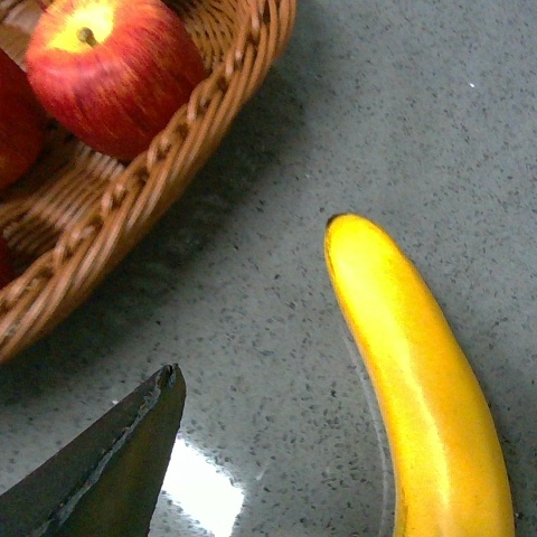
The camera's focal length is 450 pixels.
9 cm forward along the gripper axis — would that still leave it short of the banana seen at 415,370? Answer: no
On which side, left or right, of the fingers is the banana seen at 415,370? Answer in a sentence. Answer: The banana seen at 415,370 lies to the gripper's right.
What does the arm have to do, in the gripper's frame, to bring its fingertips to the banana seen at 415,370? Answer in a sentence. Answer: Go 2.7 cm to the right, 3.7 cm down and 4.1 cm forward.
